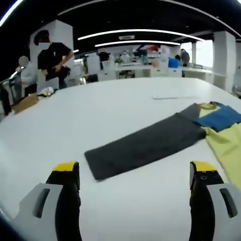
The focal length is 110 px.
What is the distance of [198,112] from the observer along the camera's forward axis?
0.325 m

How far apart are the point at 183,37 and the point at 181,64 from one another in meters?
2.818

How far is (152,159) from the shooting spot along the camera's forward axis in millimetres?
207

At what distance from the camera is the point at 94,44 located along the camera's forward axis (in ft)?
16.387

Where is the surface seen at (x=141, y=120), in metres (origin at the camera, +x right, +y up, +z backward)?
(0.067, -0.001, -0.340)

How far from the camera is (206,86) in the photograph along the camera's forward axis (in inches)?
25.47

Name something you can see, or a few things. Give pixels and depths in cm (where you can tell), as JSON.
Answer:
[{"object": "white table", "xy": [44, 150]}, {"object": "half-folded garment", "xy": [190, 135], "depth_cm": 23.9}]

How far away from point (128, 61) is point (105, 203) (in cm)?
627.8

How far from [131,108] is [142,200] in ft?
1.116

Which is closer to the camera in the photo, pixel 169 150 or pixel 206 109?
pixel 169 150

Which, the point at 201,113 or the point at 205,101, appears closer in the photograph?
the point at 201,113

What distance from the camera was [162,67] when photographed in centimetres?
214.6

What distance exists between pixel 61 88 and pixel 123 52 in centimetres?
571.8

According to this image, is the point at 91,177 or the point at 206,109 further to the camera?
the point at 206,109

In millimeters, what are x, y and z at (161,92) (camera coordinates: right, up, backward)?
(231, 163, -562)

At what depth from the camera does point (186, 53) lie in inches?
129.11

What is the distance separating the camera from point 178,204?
0.112m

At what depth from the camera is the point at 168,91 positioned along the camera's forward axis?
0.574m
